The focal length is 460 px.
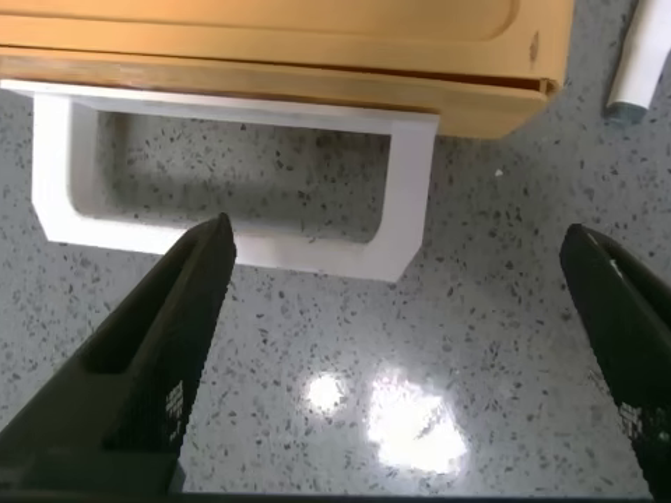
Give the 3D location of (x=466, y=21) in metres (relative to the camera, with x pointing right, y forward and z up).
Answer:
(0.034, 0.114, 0.059)

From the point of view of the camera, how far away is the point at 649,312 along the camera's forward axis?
84 mm

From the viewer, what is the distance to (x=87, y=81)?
156 mm

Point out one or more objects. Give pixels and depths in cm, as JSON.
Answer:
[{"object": "handle", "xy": [283, 253], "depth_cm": 16.1}, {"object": "box", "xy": [269, 50], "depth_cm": 12.0}]

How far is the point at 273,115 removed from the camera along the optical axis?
0.157 m

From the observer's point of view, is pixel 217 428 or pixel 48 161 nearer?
pixel 48 161

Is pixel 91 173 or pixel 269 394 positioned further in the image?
pixel 269 394

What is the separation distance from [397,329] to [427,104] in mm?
102

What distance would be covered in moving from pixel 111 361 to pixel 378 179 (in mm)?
137

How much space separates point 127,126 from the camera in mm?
212

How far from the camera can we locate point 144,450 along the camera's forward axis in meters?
0.076

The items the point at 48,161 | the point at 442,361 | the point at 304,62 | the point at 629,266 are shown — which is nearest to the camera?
the point at 629,266

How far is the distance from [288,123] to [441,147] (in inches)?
2.57

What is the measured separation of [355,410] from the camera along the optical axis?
0.673ft

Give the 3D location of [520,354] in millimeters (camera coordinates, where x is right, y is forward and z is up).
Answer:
(81, 192, -45)

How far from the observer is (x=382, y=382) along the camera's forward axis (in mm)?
202

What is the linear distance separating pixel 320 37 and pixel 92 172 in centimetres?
11.4

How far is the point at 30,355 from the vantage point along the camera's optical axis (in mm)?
229
